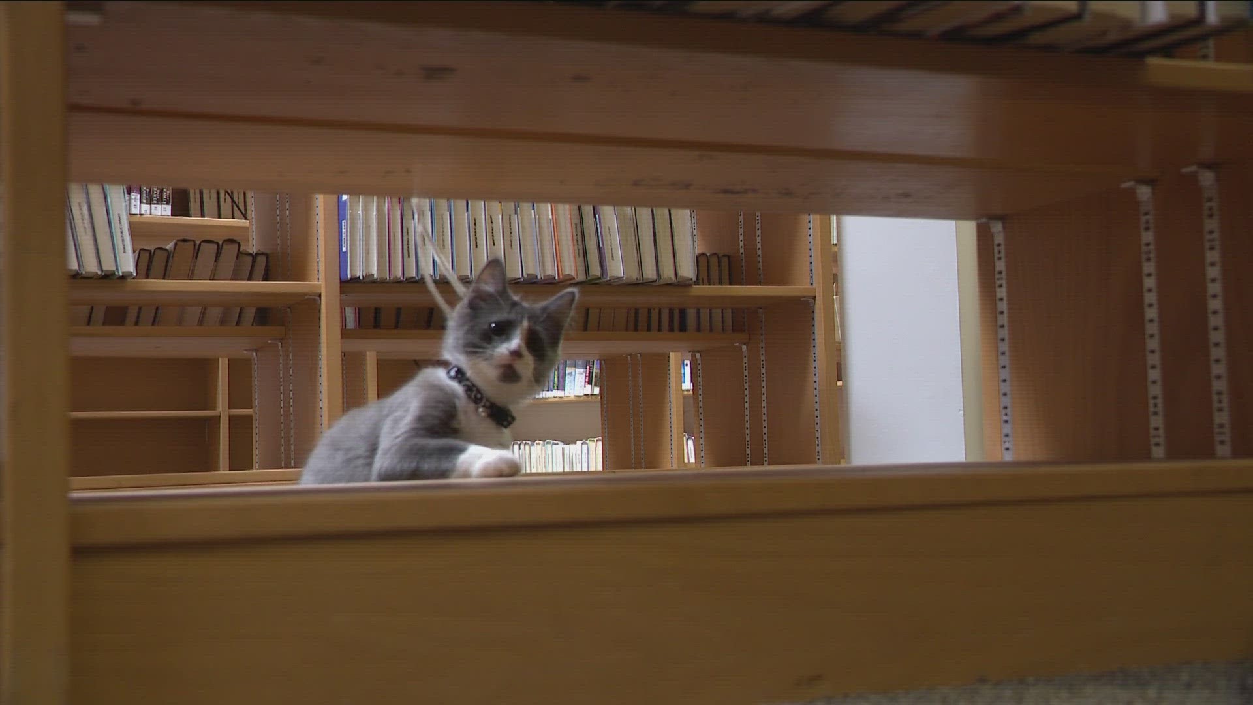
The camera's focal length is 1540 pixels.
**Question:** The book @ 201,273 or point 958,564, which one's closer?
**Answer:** Point 958,564.

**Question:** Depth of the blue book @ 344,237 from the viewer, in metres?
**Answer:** About 4.43 m.

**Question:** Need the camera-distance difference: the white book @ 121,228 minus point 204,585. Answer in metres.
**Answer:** About 2.12 m.

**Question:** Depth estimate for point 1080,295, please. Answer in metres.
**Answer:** About 3.09 m.

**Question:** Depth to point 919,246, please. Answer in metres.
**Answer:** About 5.05 m.

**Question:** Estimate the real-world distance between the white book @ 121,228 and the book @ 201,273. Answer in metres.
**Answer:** About 0.32 m.

